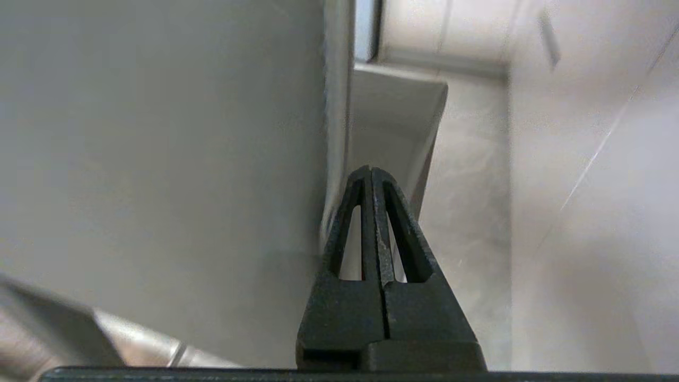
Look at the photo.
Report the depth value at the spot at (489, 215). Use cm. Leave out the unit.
109
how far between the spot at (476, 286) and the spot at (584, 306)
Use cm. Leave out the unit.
38
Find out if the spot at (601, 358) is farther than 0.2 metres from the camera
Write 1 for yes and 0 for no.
1
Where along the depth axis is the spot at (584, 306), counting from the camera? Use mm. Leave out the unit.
529
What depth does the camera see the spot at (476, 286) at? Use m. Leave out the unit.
0.90
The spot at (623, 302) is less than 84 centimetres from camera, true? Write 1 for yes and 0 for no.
1
